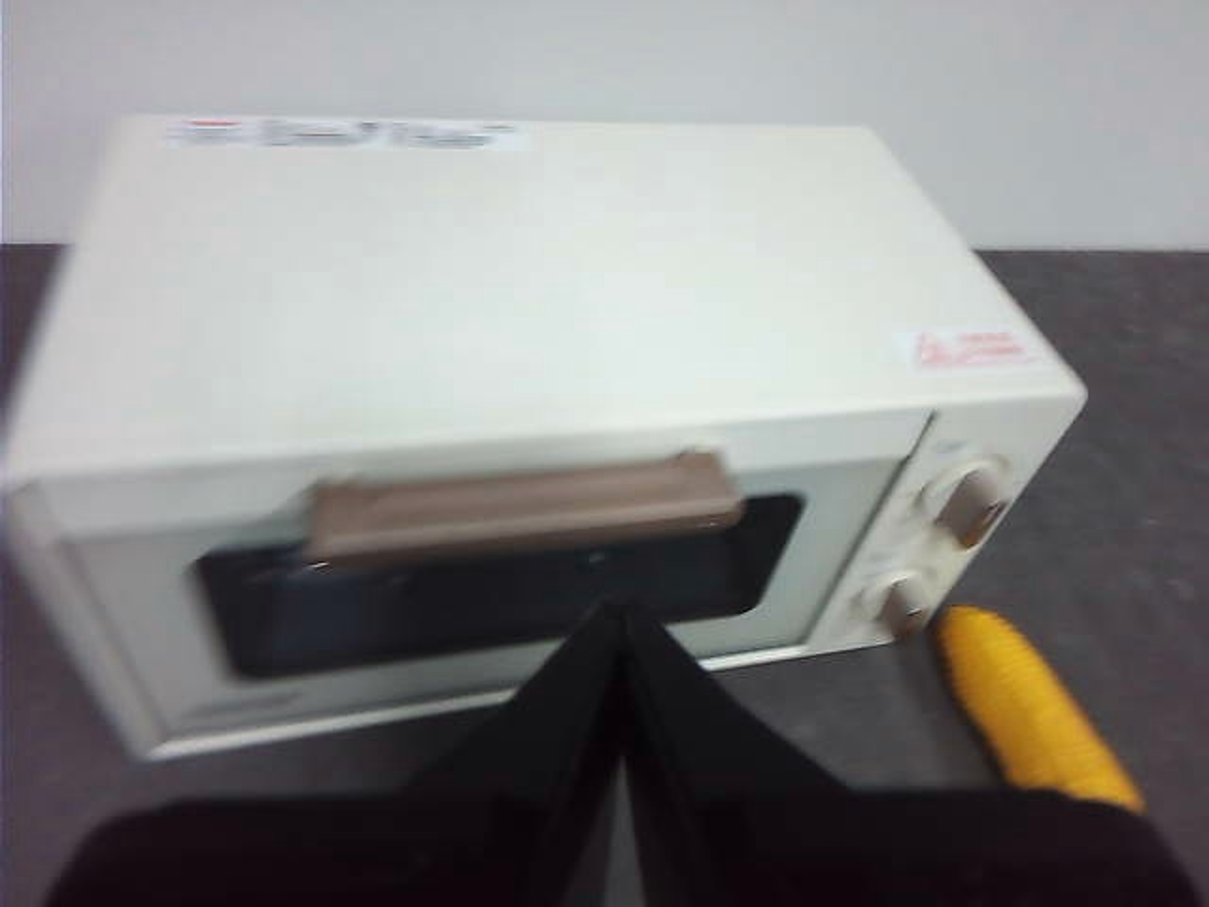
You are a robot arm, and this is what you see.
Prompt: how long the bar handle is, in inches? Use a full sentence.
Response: The estimate for the length of the bar handle is 5.3 inches.

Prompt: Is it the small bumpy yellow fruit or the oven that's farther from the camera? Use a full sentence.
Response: As for the small bumpy yellow fruit and the oven, the farther away is the small bumpy yellow fruit.

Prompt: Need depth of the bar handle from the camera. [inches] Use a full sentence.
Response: From the lens, the bar handle is about 10.4 inches away.

